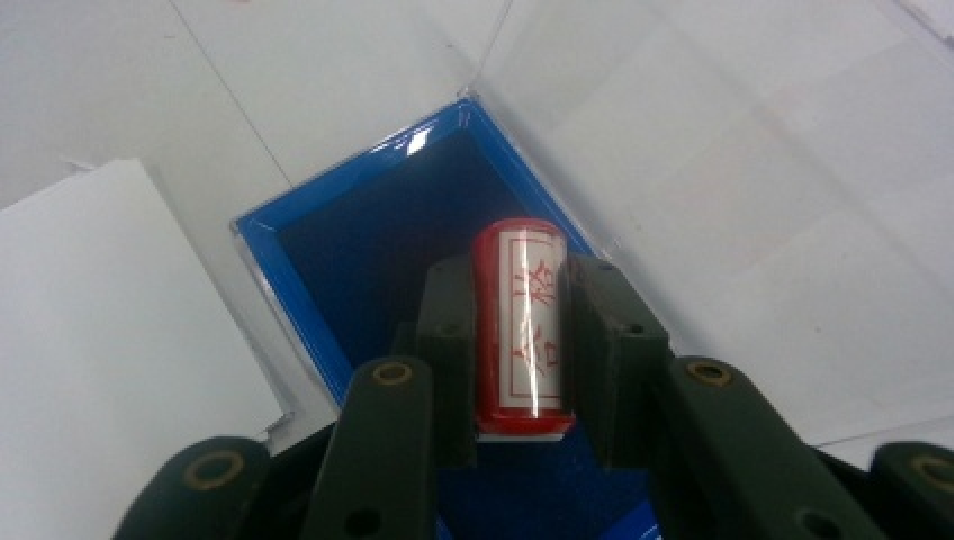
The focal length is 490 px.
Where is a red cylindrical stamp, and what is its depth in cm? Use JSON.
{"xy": [520, 244], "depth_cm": 9.5}
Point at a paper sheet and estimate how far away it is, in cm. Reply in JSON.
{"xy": [133, 379], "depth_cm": 13.8}
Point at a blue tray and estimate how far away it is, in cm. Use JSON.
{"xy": [349, 237], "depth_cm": 14.1}
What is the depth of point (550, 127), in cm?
17.4
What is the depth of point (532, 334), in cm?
8.8
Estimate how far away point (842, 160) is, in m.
0.175
